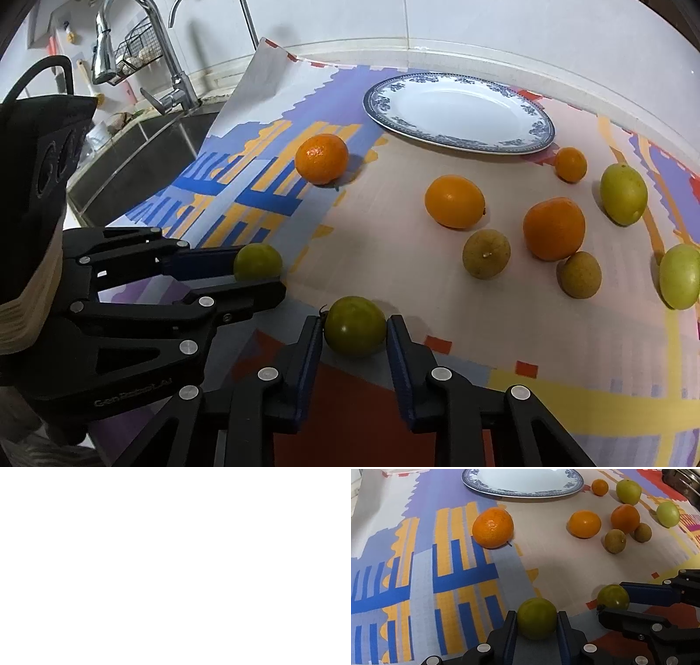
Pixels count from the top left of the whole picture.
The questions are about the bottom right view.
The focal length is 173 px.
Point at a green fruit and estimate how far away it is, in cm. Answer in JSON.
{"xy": [537, 616], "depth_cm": 10.4}
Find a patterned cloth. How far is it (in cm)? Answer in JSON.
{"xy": [454, 634], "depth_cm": 11.4}
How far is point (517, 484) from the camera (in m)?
0.251
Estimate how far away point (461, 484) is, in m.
0.246
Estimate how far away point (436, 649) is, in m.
0.104
